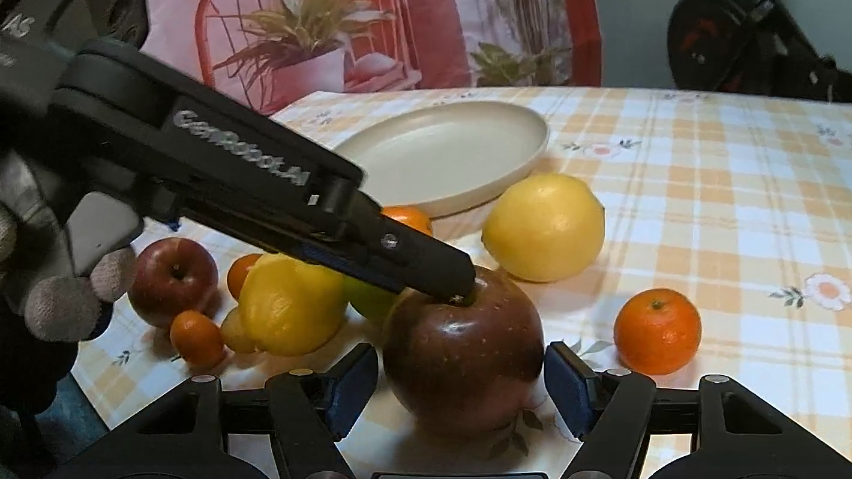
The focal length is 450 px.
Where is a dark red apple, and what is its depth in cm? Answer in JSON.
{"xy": [462, 354], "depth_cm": 12.6}
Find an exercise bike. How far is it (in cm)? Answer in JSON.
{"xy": [780, 24], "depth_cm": 86.0}
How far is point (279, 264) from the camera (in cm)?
21.5
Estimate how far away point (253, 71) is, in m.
0.719
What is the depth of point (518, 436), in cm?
17.1
